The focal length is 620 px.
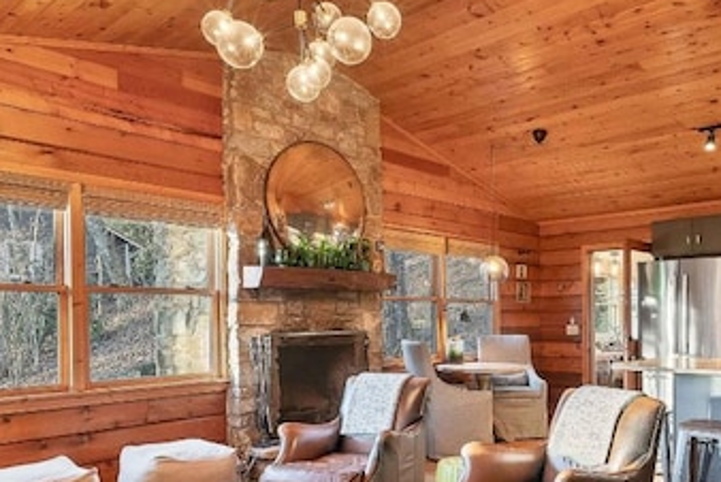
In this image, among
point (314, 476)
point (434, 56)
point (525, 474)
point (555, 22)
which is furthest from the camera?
point (434, 56)

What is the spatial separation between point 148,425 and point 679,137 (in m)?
4.78

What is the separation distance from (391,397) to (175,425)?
1.69m

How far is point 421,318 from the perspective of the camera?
21.2 ft

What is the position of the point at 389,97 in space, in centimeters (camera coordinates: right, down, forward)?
(30, -128, 586)

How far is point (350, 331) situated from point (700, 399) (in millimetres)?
2842

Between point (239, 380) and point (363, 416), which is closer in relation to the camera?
point (363, 416)

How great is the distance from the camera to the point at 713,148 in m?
4.90

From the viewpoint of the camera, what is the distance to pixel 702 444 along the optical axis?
3.44m

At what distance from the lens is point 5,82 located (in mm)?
4162

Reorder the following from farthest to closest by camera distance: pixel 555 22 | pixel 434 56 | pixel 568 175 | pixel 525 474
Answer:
pixel 568 175 > pixel 434 56 > pixel 555 22 > pixel 525 474

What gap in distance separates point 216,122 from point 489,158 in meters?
2.77

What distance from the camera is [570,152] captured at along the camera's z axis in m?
5.91

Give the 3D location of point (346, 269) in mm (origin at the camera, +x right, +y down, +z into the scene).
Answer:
(-83, 249, 5201)

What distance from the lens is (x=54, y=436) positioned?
407 cm

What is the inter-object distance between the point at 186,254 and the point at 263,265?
559 mm

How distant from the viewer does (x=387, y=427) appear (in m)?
3.64

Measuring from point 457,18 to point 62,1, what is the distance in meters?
2.33

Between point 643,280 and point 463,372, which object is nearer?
point 463,372

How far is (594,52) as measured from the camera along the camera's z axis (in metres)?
4.41

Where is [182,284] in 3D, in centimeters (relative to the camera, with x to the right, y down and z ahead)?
(-125, 34, 482)

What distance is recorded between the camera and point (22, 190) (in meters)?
4.17

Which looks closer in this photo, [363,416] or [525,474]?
[525,474]
